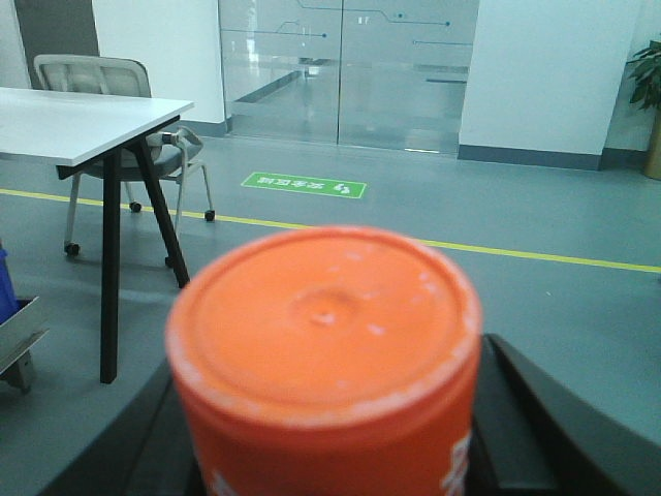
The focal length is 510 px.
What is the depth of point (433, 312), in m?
0.076
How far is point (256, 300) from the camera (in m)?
0.079
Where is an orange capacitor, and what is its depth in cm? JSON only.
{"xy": [322, 311], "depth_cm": 7.7}
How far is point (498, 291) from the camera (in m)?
2.134
